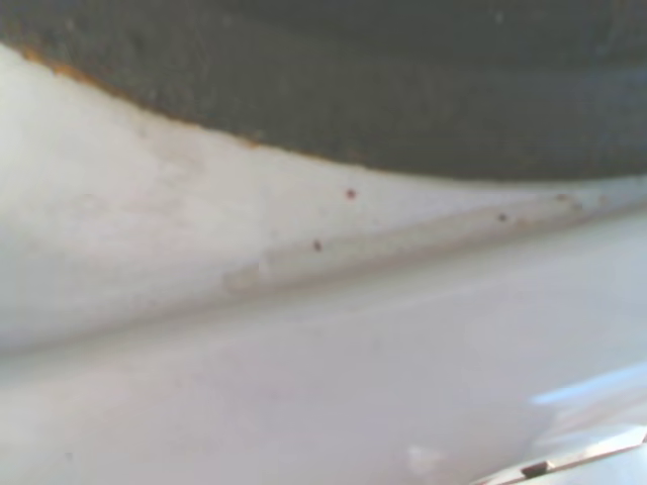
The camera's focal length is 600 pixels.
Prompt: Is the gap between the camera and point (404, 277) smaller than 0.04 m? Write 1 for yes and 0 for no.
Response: 0

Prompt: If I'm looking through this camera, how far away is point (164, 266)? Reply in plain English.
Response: Somewhere near 0.075 m.

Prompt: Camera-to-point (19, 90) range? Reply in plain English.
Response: Close to 0.072 m.

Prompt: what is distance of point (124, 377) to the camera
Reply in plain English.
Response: Its depth is about 0.064 m.

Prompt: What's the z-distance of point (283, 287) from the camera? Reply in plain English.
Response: Estimated at 0.075 m.

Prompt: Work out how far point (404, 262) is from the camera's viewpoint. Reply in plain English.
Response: Estimated at 0.077 m.

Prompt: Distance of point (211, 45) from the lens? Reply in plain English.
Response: About 0.072 m from the camera.

